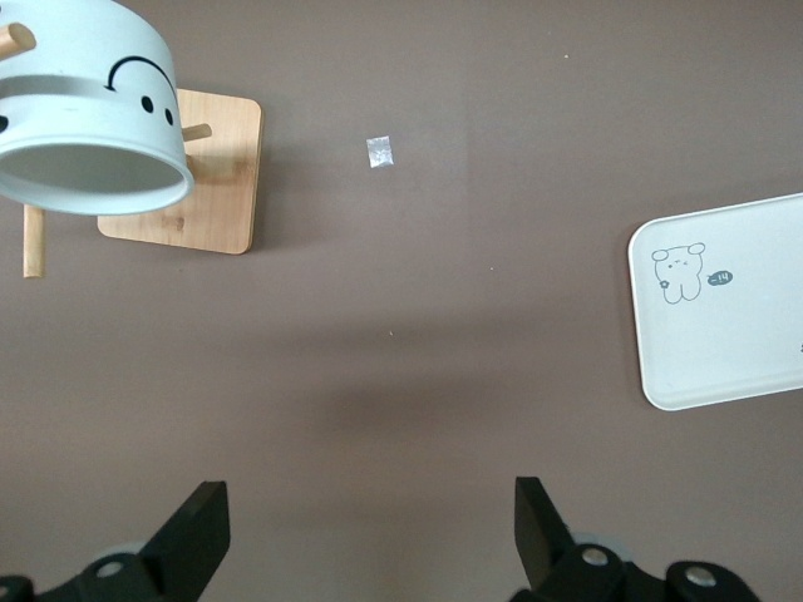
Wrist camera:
Consider the wooden peg at column 34, row 216. Is the small white scrap at column 380, row 153 to its right or its left in the image?
Right
Seen from the camera, does the small white scrap at column 380, row 153 appear farther or closer than the wooden peg at column 34, row 216?
Farther
